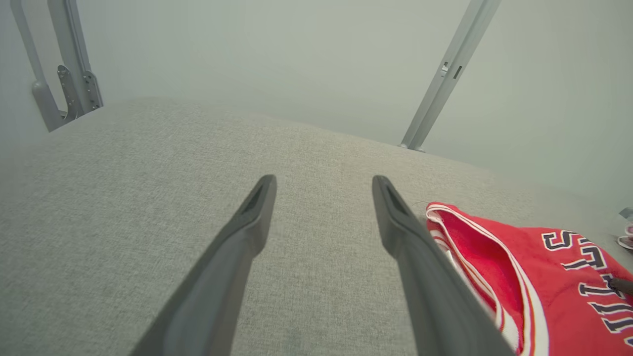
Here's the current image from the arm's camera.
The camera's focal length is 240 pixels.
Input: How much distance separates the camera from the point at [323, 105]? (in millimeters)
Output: 709
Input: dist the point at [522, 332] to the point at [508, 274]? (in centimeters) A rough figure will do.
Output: 5
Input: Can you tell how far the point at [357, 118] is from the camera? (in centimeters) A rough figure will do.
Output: 73
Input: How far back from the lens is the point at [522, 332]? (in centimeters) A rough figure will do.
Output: 19
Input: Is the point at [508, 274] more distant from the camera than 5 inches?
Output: Yes
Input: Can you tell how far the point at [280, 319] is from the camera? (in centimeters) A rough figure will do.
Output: 17
